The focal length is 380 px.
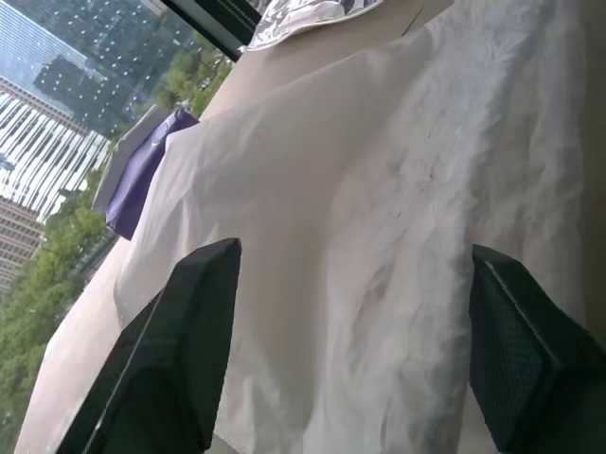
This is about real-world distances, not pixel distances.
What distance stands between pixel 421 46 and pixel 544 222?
0.122 m

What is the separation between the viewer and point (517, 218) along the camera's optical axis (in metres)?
0.099

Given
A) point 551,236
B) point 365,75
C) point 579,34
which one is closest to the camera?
point 551,236

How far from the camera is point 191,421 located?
64 mm

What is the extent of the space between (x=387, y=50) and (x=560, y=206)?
12.9 centimetres

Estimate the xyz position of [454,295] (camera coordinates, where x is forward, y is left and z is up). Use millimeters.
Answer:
(84, -34, -15)

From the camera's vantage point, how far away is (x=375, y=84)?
0.189 metres

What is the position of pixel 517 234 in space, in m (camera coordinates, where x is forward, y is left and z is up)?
(0.097, -0.056, -0.001)

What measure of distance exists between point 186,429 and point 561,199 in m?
0.106

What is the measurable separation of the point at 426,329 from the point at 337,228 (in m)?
0.097

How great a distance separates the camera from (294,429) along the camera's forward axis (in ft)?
0.455

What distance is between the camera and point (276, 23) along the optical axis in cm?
43.9

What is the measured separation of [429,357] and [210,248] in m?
0.055

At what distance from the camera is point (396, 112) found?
0.582ft

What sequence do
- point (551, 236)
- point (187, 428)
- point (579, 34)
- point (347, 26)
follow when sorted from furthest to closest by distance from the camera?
point (347, 26) > point (579, 34) > point (551, 236) > point (187, 428)

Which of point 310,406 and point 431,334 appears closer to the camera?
point 431,334

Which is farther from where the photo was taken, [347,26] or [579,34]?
[347,26]

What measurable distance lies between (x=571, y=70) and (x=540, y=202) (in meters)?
0.059

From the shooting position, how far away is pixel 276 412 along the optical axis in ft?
0.490

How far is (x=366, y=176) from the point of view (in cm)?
17.4

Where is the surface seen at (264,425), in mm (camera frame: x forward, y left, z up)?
(150, 16, -79)

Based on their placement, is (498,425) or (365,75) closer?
(498,425)

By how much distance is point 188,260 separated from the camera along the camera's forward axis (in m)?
0.080
